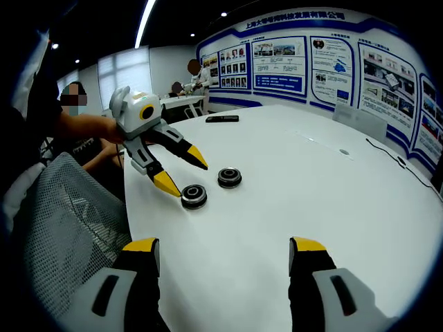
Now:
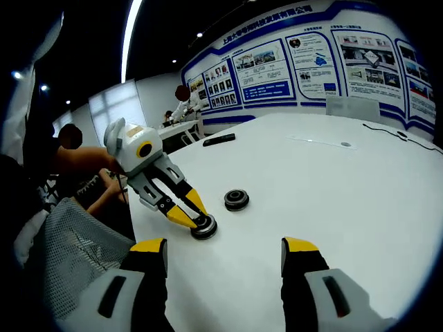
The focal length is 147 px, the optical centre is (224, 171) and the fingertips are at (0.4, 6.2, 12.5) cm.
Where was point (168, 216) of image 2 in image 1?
[155, 180]
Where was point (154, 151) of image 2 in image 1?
[155, 115]
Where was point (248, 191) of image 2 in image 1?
[242, 172]
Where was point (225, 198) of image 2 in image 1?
[219, 174]
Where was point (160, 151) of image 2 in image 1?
[159, 118]
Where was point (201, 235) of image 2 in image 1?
[188, 204]
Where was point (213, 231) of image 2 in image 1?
[202, 203]
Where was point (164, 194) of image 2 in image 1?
[155, 159]
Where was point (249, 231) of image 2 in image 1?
[237, 209]
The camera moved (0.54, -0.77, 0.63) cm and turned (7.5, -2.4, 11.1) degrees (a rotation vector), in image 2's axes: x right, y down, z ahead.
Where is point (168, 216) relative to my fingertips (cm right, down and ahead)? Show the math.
In image 1: (155, 180)
Lens distortion: small
Without the rotation = (155, 180) rotated by (-7.5, 2.4, -11.1) degrees = (166, 212)
Disparity in y = 212 - 216 = -4 px, too small to triangulate
Depth by eye ~ 19.3 cm
Right of the camera ~ -8.0 cm
Down from the camera ~ 6.4 cm
From the fingertips = (right, down, depth) - fingertips = (-8.0, 6.4, 19.3) - (0.4, 6.2, 12.5) = (-8.4, 0.2, 6.8) cm
Would closing now pinch that exact spot? no
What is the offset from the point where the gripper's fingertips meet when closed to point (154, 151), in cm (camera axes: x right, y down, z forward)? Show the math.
In image 1: (155, 115)
Lens distortion: too large to triangulate
Depth by eye ~ 20.2 cm
Right of the camera ~ -10.6 cm
Down from the camera ~ -3.1 cm
From the fingertips = (right, down, depth) - fingertips = (-10.6, -3.1, 20.2) - (0.4, 6.2, 12.5) = (-11.0, -9.3, 7.7) cm
Would closing now pinch that exact spot? no
